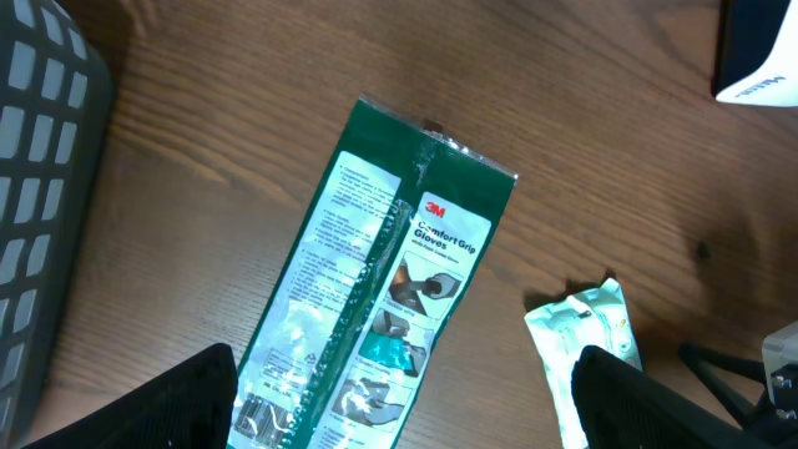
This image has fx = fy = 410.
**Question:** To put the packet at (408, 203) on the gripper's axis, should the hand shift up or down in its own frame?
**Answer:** down

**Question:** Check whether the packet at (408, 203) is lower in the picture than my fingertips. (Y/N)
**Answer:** N

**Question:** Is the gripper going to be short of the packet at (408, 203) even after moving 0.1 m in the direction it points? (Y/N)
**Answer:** Y

